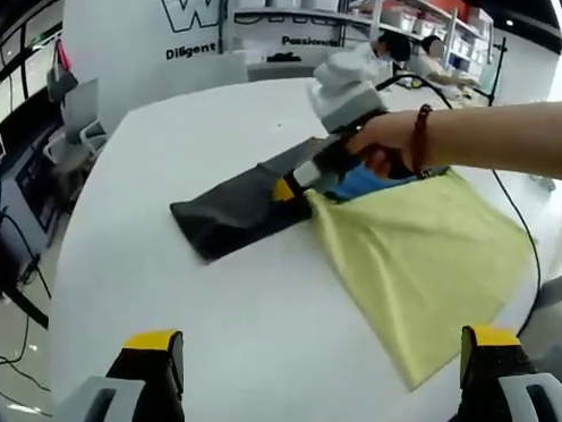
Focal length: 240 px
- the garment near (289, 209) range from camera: 314 millimeters
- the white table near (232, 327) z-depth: 201 millimeters
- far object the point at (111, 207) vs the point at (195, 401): the point at (111, 207)
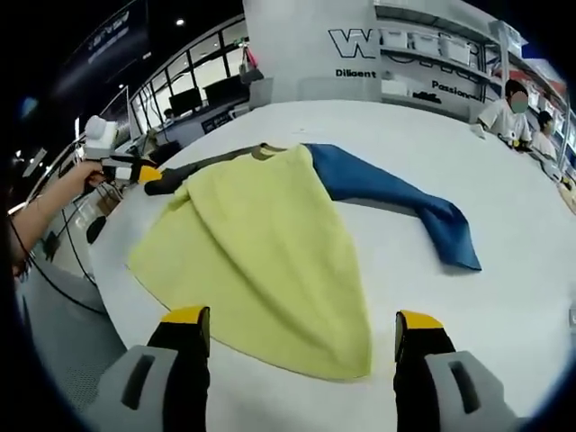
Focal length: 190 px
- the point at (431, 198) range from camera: 195 millimeters
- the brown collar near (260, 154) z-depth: 374 millimeters
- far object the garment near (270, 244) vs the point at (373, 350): the garment near (270, 244)
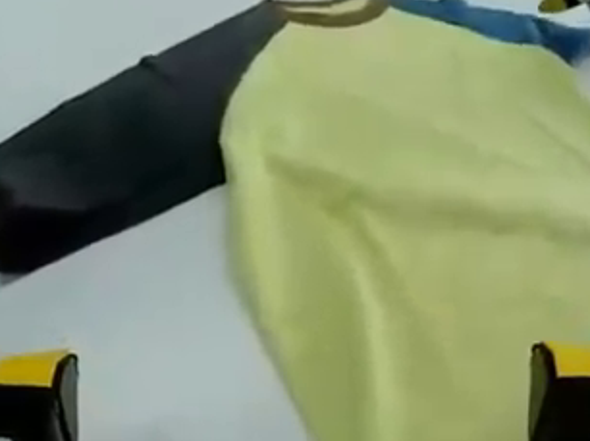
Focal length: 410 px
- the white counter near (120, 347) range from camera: 171 millimeters
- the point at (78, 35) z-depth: 325 millimeters
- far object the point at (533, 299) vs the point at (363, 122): the point at (363, 122)
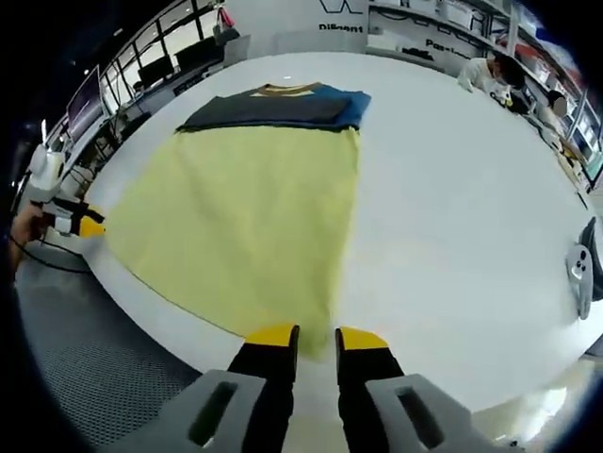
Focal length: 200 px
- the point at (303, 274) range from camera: 138 millimeters
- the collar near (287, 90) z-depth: 317 millimeters
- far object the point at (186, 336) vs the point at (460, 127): the point at (460, 127)
